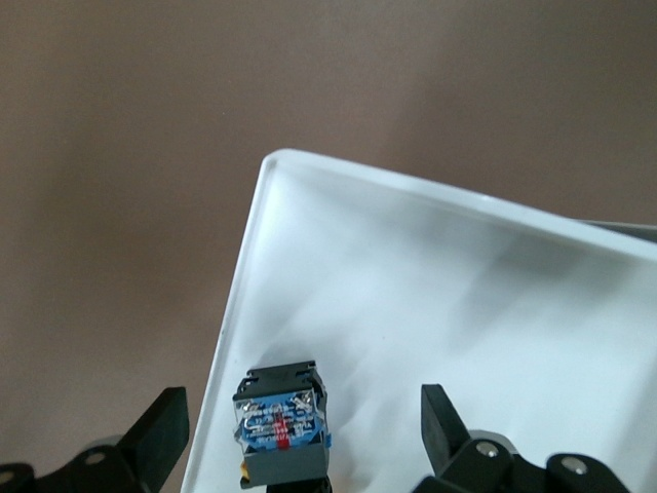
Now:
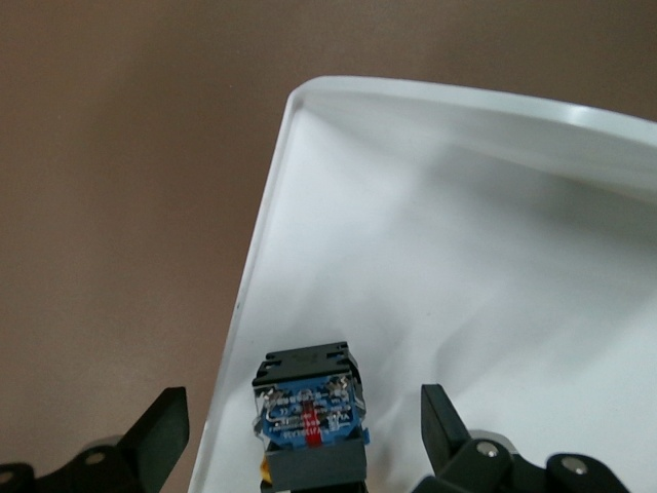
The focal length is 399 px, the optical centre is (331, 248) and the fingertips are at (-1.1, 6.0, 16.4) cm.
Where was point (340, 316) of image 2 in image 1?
[309, 340]
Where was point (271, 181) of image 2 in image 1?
[249, 227]
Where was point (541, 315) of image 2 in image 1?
[480, 338]
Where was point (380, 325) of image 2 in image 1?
[343, 347]
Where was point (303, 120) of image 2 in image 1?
[277, 178]
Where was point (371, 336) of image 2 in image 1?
[335, 356]
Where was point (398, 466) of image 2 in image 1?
[360, 465]
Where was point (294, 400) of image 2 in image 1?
[266, 412]
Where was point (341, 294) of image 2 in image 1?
[310, 321]
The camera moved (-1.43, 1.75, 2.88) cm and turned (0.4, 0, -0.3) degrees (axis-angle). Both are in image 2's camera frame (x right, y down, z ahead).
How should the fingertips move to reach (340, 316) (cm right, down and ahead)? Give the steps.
Same point in image 1: (309, 340)
Lens distortion: small
Without the rotation = (309, 340) rotated by (-0.4, 0, 0.3) degrees = (308, 343)
Disparity in x = 308 - 340 = -32 px
Pixels from centre = 308 - 331 = -23 px
Depth = (focal length * move right - pixels from centre * move ahead) / disparity = (399 * (-1.43) - (-23) * 2.88) / (-32) = (-570.57 - (-66.24)) / (-32) = -504.33 / (-32) = 15.8 cm
Right of the camera = (x - centre x) * depth / focal length = (340 - 331) * 15.8 / 399 = 0.4 cm
Down from the camera = (y - centre y) * depth / focal length = (316 - 248) * 15.8 / 399 = 2.7 cm
Offset = (right, down, depth) - fingertips = (0.4, 2.7, 15.8) - (-1.1, 6.0, 16.4) = (1.5, -3.3, -0.6) cm
If I closed now, would that point be between the fingertips? no
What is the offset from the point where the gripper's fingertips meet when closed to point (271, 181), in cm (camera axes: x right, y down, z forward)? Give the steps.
Same point in image 1: (249, 227)
Lens distortion: small
Without the rotation = (249, 227) rotated by (-0.4, 0, 0.3) degrees = (249, 229)
Disparity in y = 229 - 181 = 48 px
Pixels from centre = 229 - 248 = -19 px
Depth = (focal length * move down - pixels from centre * move ahead) / disparity = (399 * 1.75 - (-19) * 2.88) / 48 = (698.25 - (-54.72)) / 48 = 752.97 / 48 = 15.7 cm
Right of the camera = (x - centre x) * depth / focal length = (271 - 331) * 15.7 / 399 = -2.4 cm
Down from the camera = (y - centre y) * depth / focal length = (181 - 248) * 15.7 / 399 = -2.6 cm
Offset = (right, down, depth) - fingertips = (-2.4, -2.6, 15.7) - (-1.1, 6.0, 16.4) = (-1.3, -8.6, -0.7) cm
If I closed now, would that point be between the fingertips? no
